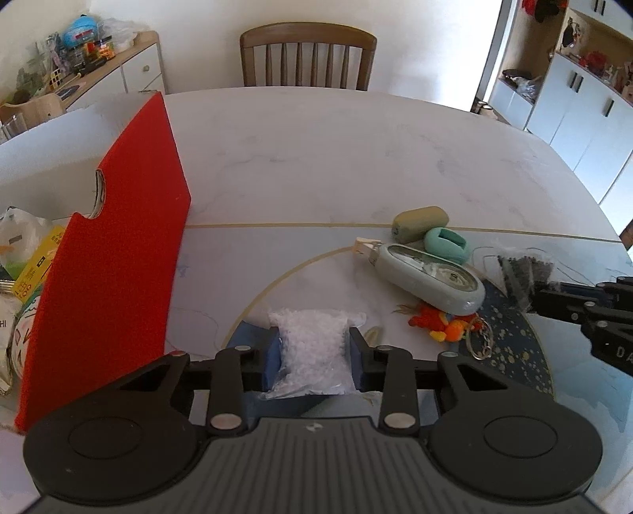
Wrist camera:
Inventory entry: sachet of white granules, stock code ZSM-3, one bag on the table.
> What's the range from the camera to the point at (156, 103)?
15.7 centimeters.
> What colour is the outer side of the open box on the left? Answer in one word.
Red
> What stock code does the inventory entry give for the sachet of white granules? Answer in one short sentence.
The stock code given is ZSM-3.
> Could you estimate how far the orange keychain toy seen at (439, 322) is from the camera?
Its depth is about 17.8 centimeters.
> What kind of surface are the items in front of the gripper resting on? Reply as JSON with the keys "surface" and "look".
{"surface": "table", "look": "white marble pattern"}
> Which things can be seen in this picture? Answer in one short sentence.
There is an open box, small clear bags, a correction tape dispenser, a keychain toy, a small teal item, a wooden chair and a black gripper.
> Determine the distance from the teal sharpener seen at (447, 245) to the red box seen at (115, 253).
It's about 21.9 centimeters.
